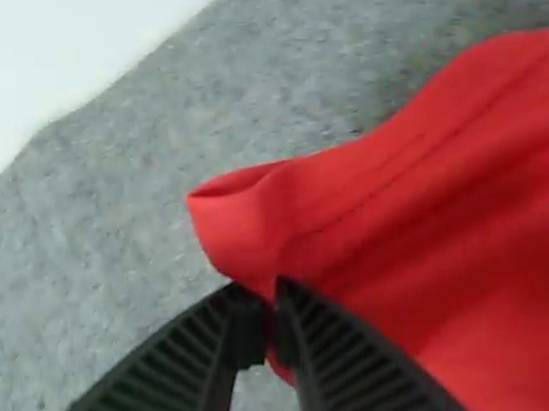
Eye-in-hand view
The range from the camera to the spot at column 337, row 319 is 11 cm.
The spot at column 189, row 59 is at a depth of 30 cm.
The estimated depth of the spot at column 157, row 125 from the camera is 30 cm.
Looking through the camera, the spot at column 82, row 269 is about 30 cm away.
